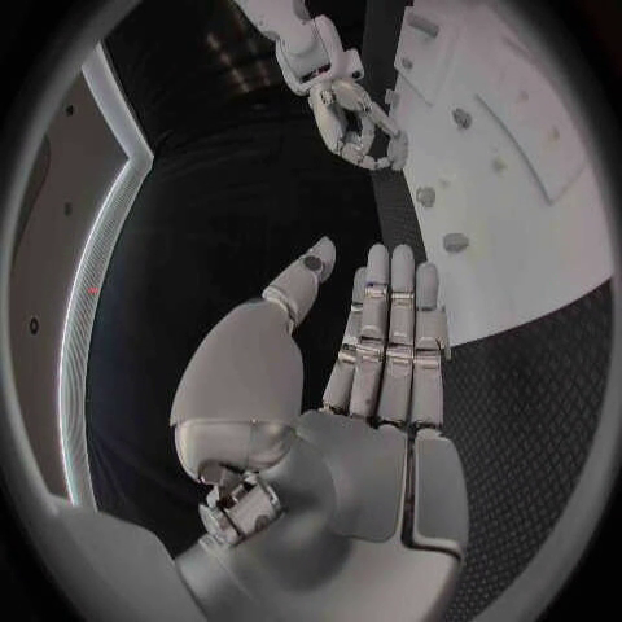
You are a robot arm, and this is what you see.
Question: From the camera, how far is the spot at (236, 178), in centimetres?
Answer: Around 78.2 cm.

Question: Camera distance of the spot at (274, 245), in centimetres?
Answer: It's roughly 67.4 cm from the lens.

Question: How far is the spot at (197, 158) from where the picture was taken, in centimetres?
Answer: 82.4 cm, roughly.

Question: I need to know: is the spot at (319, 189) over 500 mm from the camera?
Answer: Yes.

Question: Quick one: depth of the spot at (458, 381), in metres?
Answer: The camera is 0.158 m from the spot at (458, 381).

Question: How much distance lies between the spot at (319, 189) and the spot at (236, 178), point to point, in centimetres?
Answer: About 45.6 cm.

